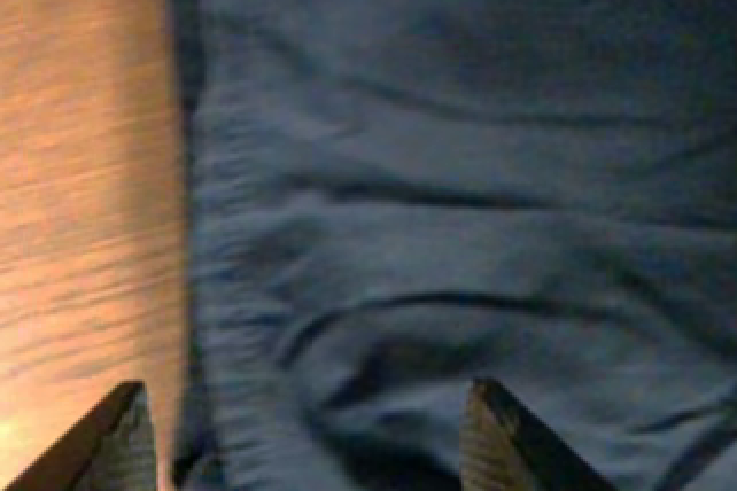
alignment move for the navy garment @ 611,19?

right: 8cm, up: 2cm

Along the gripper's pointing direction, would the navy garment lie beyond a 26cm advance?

no

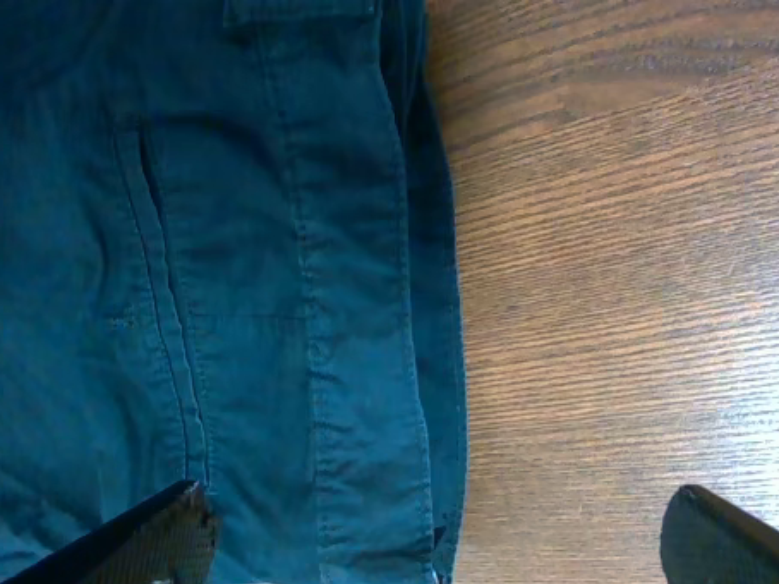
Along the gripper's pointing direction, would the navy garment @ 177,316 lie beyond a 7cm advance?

yes

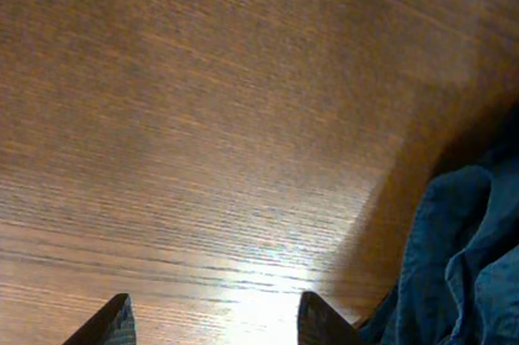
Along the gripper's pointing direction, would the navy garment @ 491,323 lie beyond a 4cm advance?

yes

